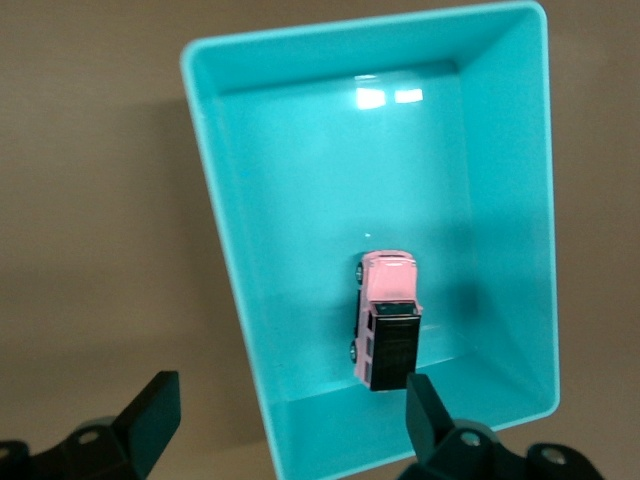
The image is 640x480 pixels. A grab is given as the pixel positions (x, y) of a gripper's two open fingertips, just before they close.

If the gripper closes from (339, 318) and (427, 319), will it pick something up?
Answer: Yes

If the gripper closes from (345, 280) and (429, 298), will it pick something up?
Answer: Yes

